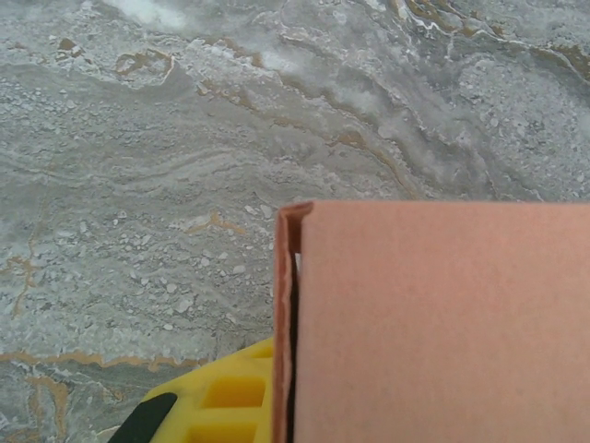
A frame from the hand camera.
- Check: the spot at (443, 198) nearer than 9 centimetres to camera?
= No.
- Check: the spot at (199, 425) nearer than 3 centimetres to camera?
= No.
- Check: the spot at (62, 316) nearer than 8 centimetres to camera?
= No.
- Check: the spot at (346, 18) nearer than 10 centimetres to camera?
= No.
- Check: the spot at (359, 37) nearer than 30 centimetres to camera?
= Yes.
